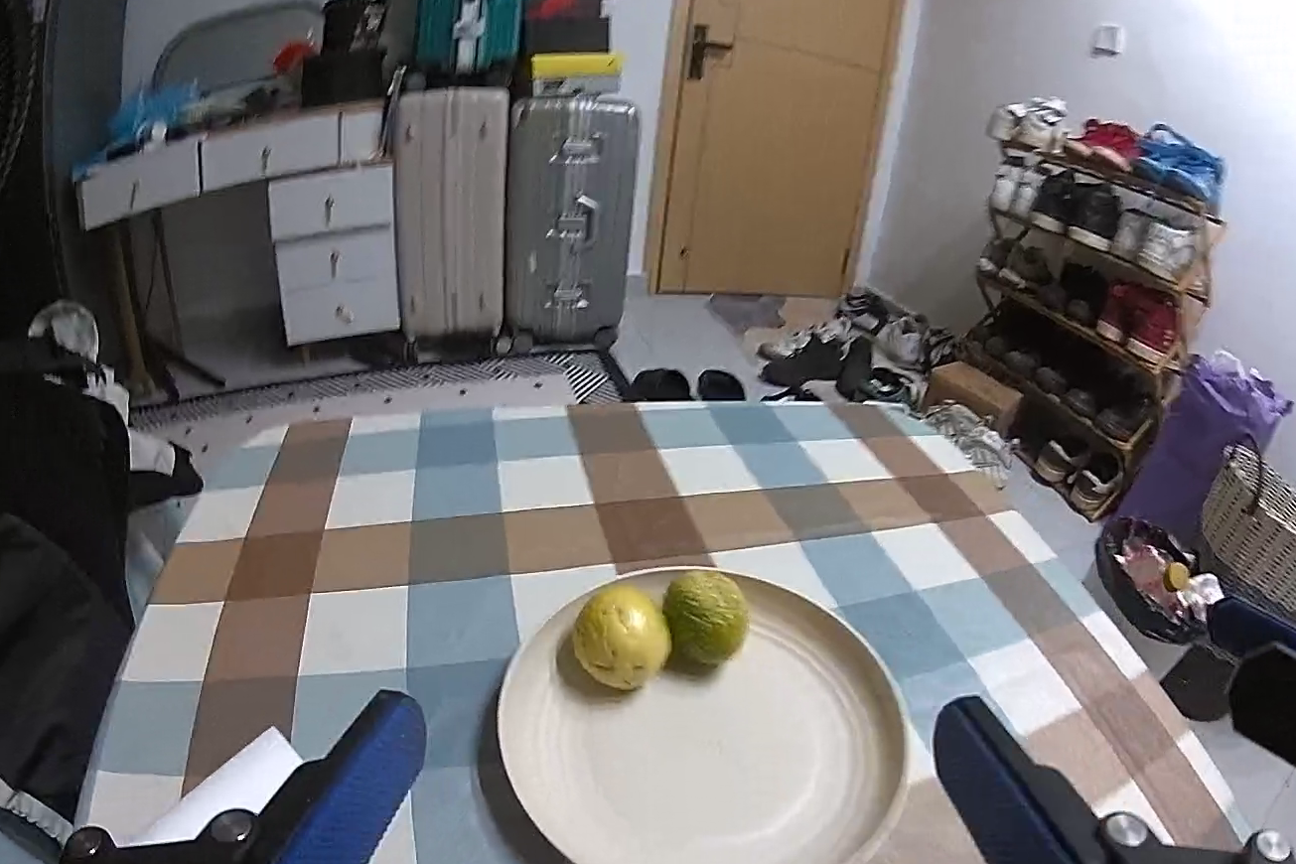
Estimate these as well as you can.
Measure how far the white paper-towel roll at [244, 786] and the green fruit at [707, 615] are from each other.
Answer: about 23.4 centimeters
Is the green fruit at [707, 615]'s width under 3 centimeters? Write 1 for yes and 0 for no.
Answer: 0
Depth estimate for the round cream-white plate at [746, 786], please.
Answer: about 27.1 centimeters
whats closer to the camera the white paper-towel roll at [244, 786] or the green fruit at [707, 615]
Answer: the white paper-towel roll
